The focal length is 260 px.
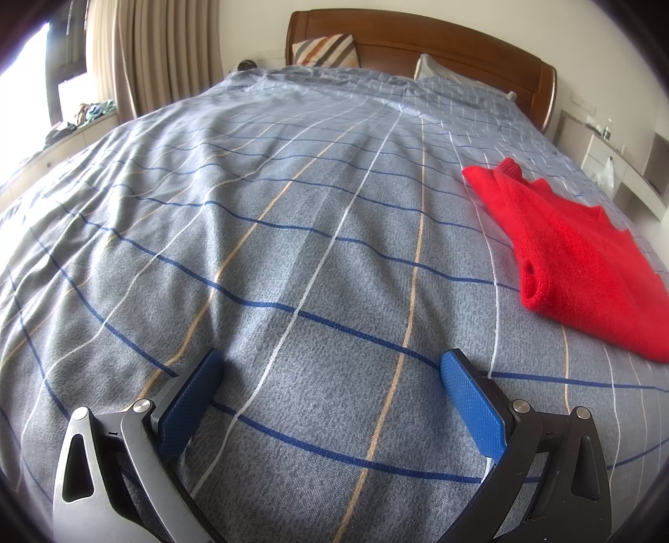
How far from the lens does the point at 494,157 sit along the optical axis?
302 millimetres

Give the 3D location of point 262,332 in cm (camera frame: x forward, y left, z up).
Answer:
(9.3, 2.6, -2.1)

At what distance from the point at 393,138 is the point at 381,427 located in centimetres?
31.1

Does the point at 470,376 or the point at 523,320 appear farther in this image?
the point at 523,320

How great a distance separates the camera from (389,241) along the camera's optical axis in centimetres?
13.9

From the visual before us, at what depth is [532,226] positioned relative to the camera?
0.413 feet

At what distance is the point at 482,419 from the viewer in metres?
0.06

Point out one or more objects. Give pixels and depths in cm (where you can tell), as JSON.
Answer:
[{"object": "grey checked bed cover", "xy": [292, 250], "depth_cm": 12.6}, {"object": "red knitted sweater", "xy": [581, 255]}]

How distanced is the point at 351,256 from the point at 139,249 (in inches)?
4.98

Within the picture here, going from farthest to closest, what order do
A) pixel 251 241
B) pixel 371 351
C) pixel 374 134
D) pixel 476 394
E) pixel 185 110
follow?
pixel 185 110 > pixel 374 134 > pixel 251 241 > pixel 371 351 > pixel 476 394

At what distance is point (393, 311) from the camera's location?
0.346 ft

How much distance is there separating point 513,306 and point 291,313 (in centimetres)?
11.0

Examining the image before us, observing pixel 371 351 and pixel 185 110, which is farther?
pixel 185 110

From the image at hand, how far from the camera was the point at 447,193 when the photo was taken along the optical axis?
0.625ft

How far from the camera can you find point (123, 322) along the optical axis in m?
0.09

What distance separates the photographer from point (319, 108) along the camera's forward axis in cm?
41.4

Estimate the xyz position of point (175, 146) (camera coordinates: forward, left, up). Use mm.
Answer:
(243, 189, 159)

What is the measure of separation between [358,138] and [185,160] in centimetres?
18.9
